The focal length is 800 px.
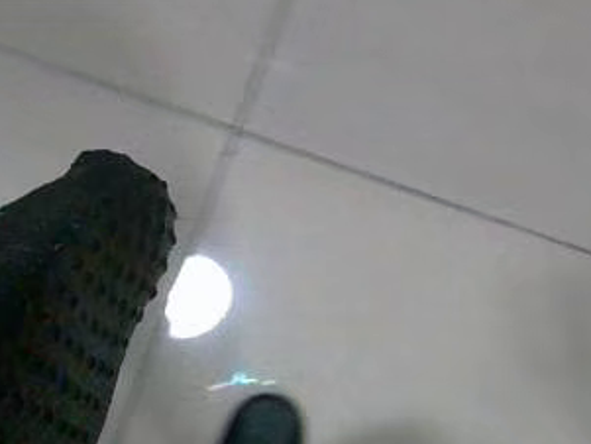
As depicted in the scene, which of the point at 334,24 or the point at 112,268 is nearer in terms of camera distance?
the point at 112,268

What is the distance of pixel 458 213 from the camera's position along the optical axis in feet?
2.163

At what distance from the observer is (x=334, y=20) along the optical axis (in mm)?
687

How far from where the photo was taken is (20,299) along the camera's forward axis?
0.070 meters

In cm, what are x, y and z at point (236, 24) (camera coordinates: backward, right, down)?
(-69.4, -5.2, -17.3)

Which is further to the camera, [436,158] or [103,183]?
[436,158]

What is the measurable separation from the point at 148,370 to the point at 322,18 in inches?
12.78

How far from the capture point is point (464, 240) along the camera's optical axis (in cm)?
65.6

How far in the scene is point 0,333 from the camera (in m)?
0.067

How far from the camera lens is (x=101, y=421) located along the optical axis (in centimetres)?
8.7

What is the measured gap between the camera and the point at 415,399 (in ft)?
2.118

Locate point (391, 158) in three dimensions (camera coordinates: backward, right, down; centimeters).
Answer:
(-66.8, 8.1, -5.4)

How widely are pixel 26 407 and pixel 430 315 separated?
598 mm

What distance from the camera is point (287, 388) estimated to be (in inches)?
25.71

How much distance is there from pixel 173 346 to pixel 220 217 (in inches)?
4.24

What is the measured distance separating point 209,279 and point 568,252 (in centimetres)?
29.3

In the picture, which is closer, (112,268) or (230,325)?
(112,268)

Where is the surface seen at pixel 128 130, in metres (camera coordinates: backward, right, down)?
(-0.683, -0.140, -0.078)

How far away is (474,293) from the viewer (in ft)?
2.134

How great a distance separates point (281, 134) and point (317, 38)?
3.60 inches

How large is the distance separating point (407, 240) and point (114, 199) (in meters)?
0.582
